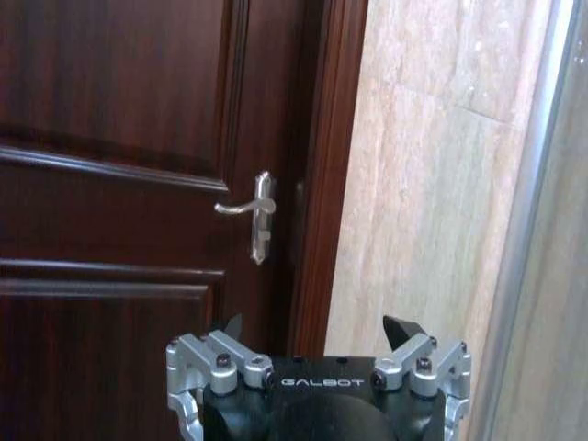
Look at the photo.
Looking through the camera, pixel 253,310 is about 65.6 cm away.
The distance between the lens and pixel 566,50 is 67.2 cm.
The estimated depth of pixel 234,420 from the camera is 12.1 cm.
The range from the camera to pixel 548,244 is 68.2 cm.
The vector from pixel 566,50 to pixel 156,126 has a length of 88.9 cm.
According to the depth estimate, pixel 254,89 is 59.4 cm from the camera.
